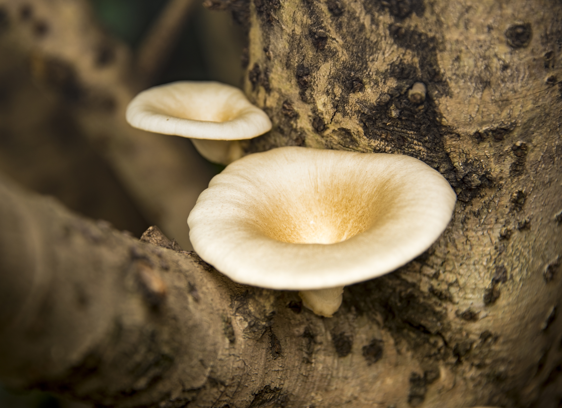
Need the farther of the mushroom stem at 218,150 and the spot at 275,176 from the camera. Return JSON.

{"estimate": "mushroom stem at 218,150"}

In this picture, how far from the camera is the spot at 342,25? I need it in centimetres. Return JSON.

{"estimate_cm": 11.9}

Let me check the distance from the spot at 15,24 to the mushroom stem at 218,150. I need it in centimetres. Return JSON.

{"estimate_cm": 11.6}

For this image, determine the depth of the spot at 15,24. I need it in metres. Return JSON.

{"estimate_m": 0.199}

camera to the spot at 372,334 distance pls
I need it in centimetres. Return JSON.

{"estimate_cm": 13.6}

